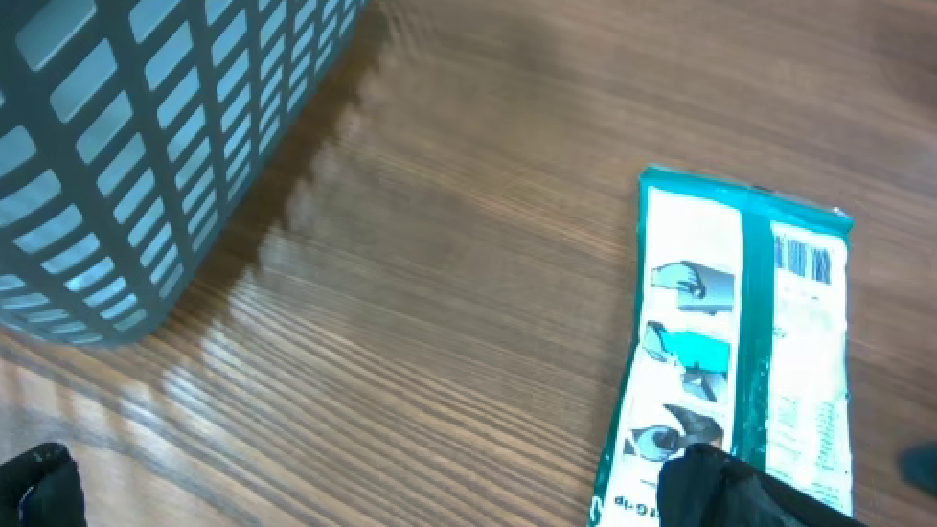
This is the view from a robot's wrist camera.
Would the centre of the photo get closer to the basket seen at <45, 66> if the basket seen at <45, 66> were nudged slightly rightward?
yes
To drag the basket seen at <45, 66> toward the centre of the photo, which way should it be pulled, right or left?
right
